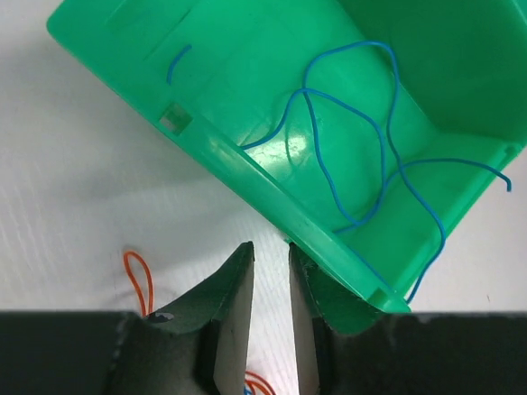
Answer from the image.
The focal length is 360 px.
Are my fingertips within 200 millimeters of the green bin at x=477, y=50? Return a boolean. true
